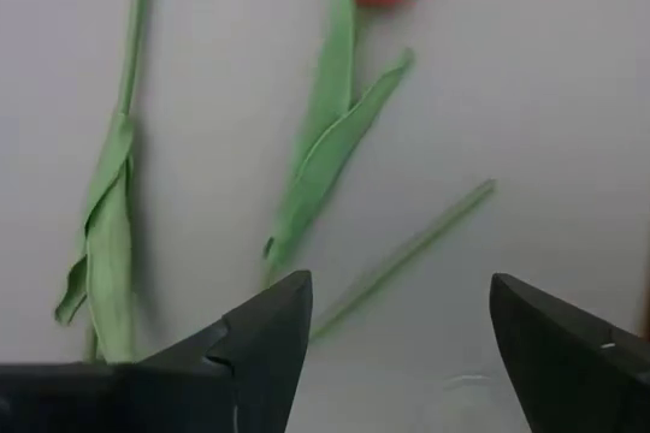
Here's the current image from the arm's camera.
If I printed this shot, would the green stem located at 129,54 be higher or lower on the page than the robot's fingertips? higher
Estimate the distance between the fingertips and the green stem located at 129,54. approximately 14.4 cm
